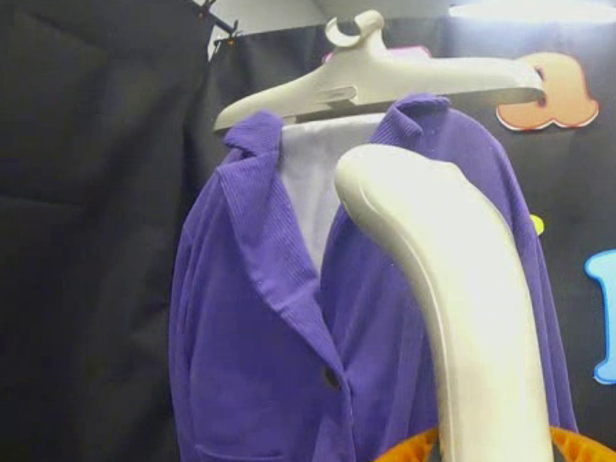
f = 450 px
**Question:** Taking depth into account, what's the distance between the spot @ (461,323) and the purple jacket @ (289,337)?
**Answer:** 11.0 in.

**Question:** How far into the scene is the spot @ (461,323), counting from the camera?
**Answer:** 4.2 in.

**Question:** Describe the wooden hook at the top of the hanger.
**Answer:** It's not wooden; it looks like pale plastic.

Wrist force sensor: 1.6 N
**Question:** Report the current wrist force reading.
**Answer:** The wrist force sensor reads 1.6 N.

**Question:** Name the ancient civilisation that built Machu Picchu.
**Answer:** The Inca

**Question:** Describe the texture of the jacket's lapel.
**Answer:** The lapel has a ribbed texture with fine parallel lines, like corduroy.

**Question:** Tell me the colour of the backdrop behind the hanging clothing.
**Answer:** The backdrop is black.

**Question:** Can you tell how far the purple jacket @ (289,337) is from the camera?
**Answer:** 14.6 in.

